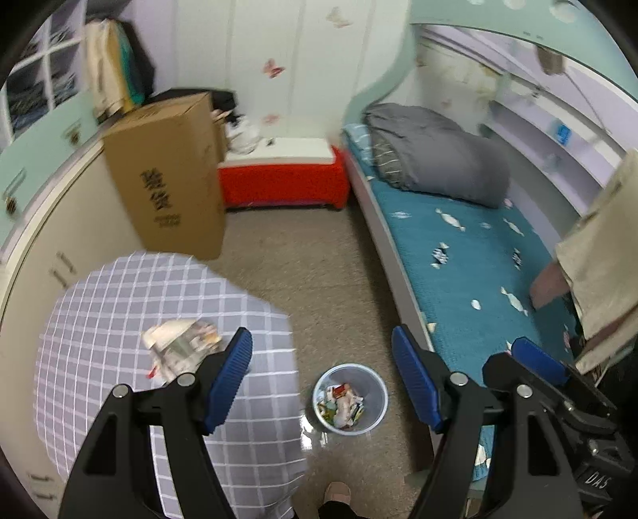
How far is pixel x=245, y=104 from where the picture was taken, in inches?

49.0 inches.

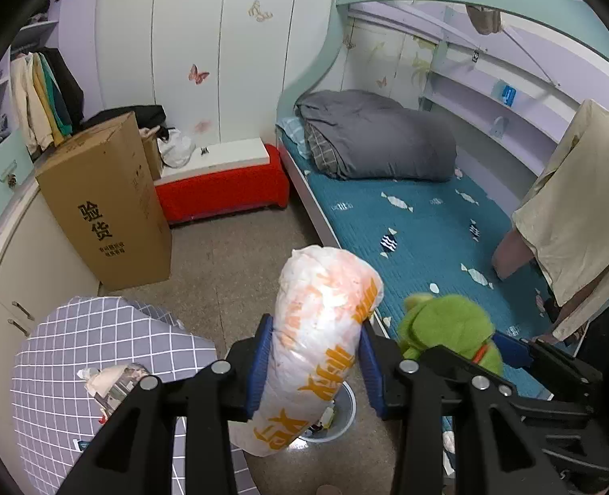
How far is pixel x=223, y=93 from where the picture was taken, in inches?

48.5 inches.

